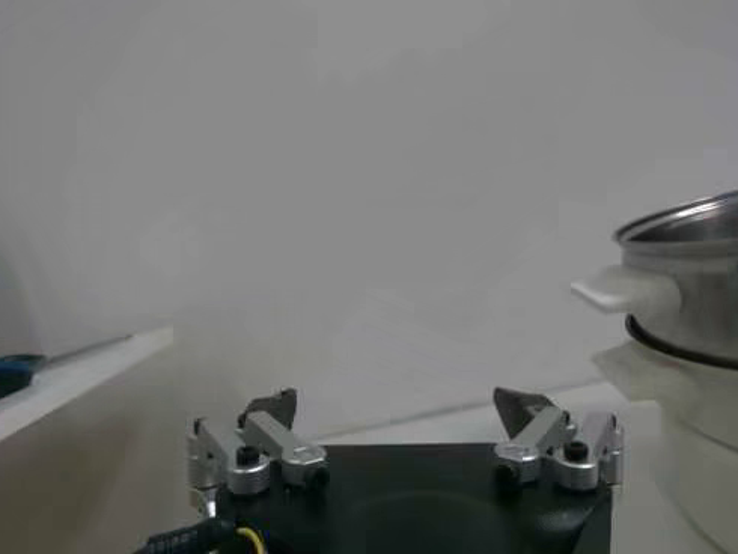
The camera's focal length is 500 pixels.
Operator: How long would the handle at <639, 292> be if I held it up to a ruler? Give it in cm.
Robot: 7.2
